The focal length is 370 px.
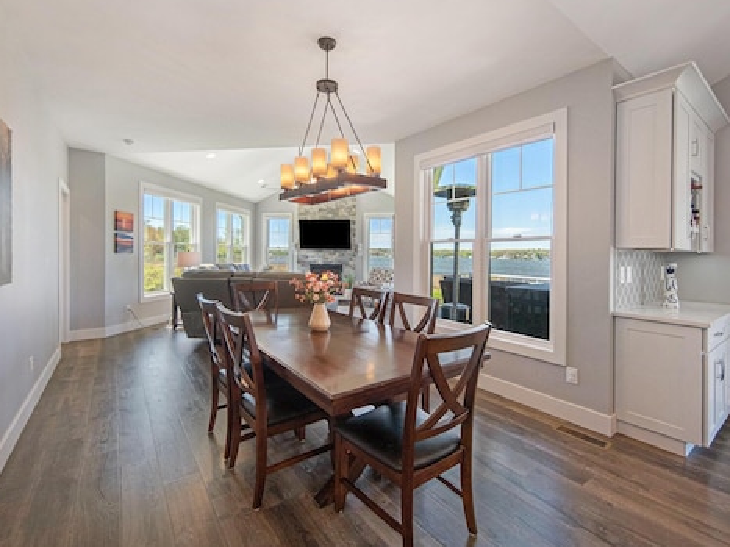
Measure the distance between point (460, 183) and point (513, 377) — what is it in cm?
185

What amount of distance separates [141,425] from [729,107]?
17.5 feet

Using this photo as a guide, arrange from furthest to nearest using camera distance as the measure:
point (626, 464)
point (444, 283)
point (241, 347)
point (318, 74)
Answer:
point (444, 283) → point (318, 74) → point (626, 464) → point (241, 347)

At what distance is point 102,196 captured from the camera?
514 centimetres

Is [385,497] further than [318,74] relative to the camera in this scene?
No

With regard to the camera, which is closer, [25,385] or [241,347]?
[241,347]

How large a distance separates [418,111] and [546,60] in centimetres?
120

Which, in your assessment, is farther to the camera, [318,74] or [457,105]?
[457,105]

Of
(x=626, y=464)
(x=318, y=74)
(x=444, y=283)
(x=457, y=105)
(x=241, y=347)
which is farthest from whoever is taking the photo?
(x=444, y=283)

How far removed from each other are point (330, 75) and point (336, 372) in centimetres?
233

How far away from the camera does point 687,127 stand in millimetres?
2535

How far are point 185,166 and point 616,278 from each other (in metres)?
6.56

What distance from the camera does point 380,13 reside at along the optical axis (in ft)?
6.96

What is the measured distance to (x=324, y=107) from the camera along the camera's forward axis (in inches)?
135

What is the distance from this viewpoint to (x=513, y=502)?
194 cm

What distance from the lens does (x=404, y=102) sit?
130 inches

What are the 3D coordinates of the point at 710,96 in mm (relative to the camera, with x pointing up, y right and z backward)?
(1276, 2462, -2656)

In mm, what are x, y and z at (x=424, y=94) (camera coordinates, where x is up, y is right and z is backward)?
(1551, 506, -3140)

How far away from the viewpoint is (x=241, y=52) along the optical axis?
98.0 inches

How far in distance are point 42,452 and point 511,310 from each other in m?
3.52

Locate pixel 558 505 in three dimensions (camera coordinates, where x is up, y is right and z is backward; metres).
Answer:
(-1.15, 0.96, -1.92)

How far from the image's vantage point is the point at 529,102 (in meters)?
2.97

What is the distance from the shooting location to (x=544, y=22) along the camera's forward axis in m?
2.22
